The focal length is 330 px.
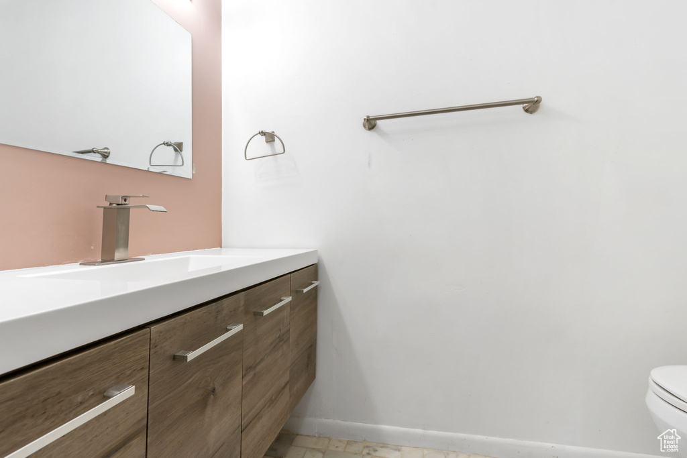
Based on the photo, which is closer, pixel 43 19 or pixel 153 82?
pixel 43 19

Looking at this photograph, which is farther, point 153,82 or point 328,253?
point 328,253

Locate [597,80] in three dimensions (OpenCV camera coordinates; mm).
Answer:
(974, -572, 1262)

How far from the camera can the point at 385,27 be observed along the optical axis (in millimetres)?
1432

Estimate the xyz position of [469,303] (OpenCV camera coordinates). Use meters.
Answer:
(0.52, 0.31, 1.36)

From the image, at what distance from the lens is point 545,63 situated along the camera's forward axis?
1298 millimetres

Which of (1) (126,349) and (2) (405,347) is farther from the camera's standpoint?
(2) (405,347)

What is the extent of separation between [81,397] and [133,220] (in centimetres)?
80

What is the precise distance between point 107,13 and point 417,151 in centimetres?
117

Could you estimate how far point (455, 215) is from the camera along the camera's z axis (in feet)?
4.48

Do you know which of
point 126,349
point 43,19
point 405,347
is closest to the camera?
point 126,349

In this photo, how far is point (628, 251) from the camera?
1.25 metres

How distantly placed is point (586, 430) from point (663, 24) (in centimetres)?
156

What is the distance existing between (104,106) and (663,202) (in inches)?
77.1

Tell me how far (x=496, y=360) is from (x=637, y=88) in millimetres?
1170

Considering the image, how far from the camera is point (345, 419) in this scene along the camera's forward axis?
146 centimetres

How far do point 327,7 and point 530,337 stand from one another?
5.43ft

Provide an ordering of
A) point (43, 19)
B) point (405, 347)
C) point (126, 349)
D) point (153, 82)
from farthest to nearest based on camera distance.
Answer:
point (405, 347)
point (153, 82)
point (43, 19)
point (126, 349)

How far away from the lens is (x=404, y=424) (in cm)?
141

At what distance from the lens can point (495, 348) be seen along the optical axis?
1.34 meters

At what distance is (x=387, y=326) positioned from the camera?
4.67 feet

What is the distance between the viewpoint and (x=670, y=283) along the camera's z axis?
122 centimetres

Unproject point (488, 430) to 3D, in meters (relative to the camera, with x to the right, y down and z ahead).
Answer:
(0.59, 0.82, 1.34)
